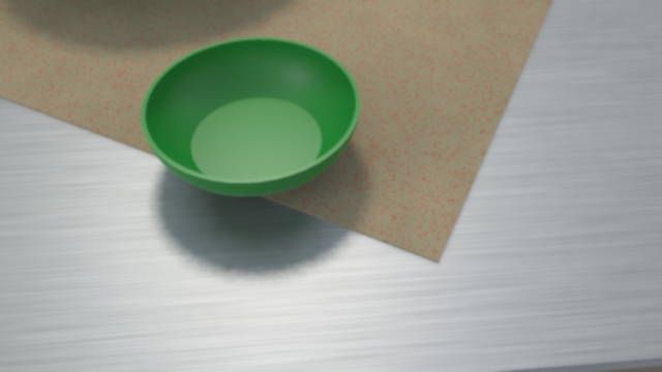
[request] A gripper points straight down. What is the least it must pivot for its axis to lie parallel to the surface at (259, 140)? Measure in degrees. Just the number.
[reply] 90
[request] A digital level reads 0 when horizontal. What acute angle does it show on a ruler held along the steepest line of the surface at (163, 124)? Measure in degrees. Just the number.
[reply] 55
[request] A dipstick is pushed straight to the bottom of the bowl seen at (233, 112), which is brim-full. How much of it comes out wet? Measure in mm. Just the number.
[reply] 22
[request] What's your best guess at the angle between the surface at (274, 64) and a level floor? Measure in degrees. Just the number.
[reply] 58
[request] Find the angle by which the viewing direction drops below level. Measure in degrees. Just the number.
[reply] 49
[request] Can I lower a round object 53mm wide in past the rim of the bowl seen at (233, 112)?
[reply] yes
